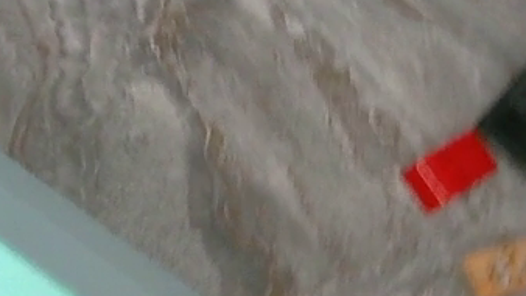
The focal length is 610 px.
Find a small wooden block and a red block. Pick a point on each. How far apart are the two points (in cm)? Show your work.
Small wooden block: pixel (503, 270), depth ≈ 37.1 cm
Red block: pixel (447, 172), depth ≈ 38.1 cm
Gap across the image ≈ 6.8 cm
Depth gap = 38.1 - 37.1 = 1.0 cm
Straight-line distance = sqrt(gap across the image^2 + depth gap^2) = sqrt(6.8^2 + 1.0^2) = 6.9 cm
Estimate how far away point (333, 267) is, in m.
0.367
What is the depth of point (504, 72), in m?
0.439
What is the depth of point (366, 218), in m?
0.381
